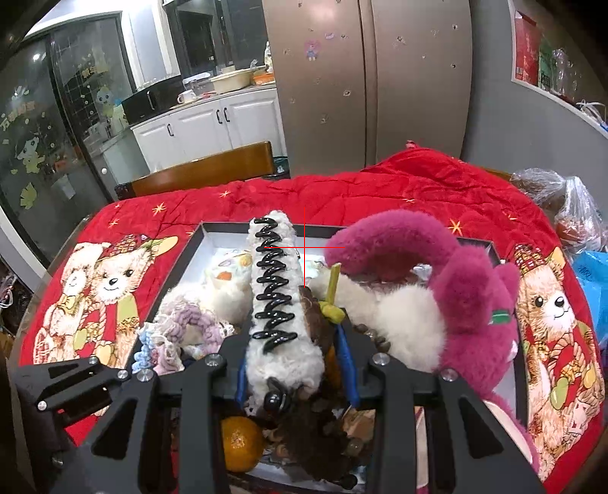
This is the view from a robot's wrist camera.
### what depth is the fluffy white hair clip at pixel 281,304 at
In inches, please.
~4.1 inches

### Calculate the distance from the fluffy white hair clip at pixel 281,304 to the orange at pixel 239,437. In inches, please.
~3.3 inches

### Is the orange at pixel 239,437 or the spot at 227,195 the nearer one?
The orange at pixel 239,437

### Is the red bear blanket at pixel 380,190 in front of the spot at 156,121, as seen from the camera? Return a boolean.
True

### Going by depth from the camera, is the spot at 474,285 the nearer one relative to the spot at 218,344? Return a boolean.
True

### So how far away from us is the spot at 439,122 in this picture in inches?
~31.1 inches

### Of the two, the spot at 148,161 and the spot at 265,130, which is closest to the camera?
The spot at 265,130

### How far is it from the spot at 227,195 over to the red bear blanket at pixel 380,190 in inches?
~8.6 inches

